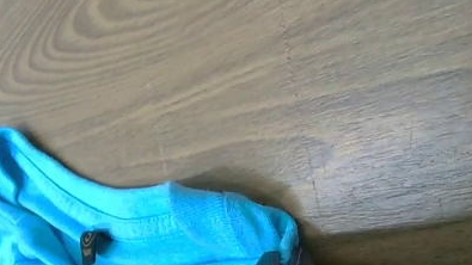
Seen through the back of a slide of this image, which side holds the small dark label at (x=89, y=241), right or left? Format: JSON
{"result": "right"}

Suppose the image were accidentally flipped top-to-bottom. On which side of centre would the small dark label at (x=89, y=241) then be, left or right? Format: JSON
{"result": "left"}

